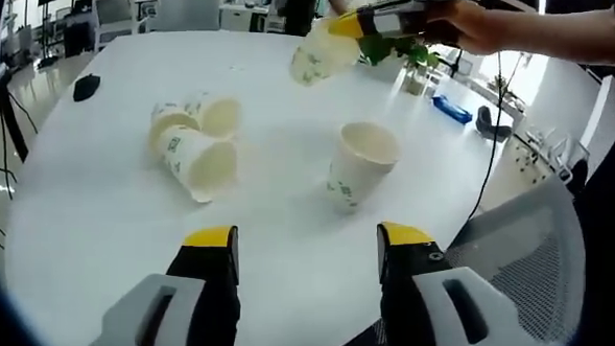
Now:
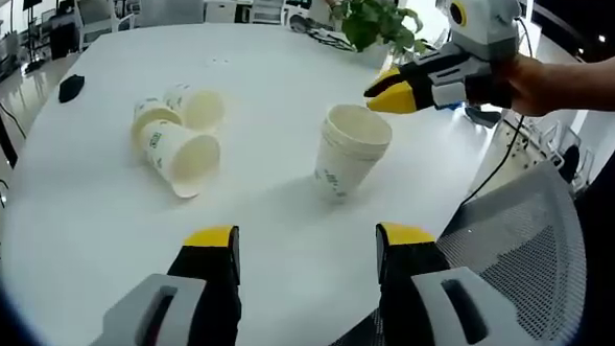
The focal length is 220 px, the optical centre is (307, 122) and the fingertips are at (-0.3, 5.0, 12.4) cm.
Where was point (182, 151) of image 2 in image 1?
[201, 157]
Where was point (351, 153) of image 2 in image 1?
[363, 165]
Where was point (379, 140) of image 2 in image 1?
[390, 154]
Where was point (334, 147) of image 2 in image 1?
[347, 160]
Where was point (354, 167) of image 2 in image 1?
[366, 179]
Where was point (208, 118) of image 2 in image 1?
[226, 126]
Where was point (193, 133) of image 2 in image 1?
[212, 139]
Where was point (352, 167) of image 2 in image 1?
[364, 179]
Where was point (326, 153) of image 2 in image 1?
[339, 165]
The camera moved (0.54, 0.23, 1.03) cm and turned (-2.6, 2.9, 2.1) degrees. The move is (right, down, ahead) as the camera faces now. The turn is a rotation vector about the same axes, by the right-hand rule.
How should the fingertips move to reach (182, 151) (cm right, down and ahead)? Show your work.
Match in image 1: (201, 157)
Lens distortion: too large to triangulate
Depth by eye ≈ 18.6 cm
Right of the camera ≈ -12.1 cm
Down from the camera ≈ 2.8 cm
From the fingertips = (right, down, depth) − fingertips = (-12.1, 2.8, 18.6) − (-0.3, 5.0, 12.4) = (-11.8, -2.2, 6.2) cm
Between the fingers? no
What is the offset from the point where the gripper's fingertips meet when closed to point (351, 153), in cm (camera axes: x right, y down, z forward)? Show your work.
Match in image 1: (363, 165)
Lens distortion: small
Without the rotation = (363, 165) rotated by (2.6, -2.9, -2.1) degrees = (352, 152)
Parallax in x = 352 − 351 = 1 px, too small to triangulate
Depth by eye ≈ 19.6 cm
Right of the camera = (x − centre x) × depth / focal length = (351 − 307) × 19.6 / 220 = 3.9 cm
Down from the camera = (y − centre y) × depth / focal length = (153 − 122) × 19.6 / 220 = 2.8 cm
From the fingertips = (right, down, depth) − fingertips = (3.9, 2.8, 19.6) − (-0.3, 5.0, 12.4) = (4.2, -2.2, 7.2) cm
Between the fingers? no
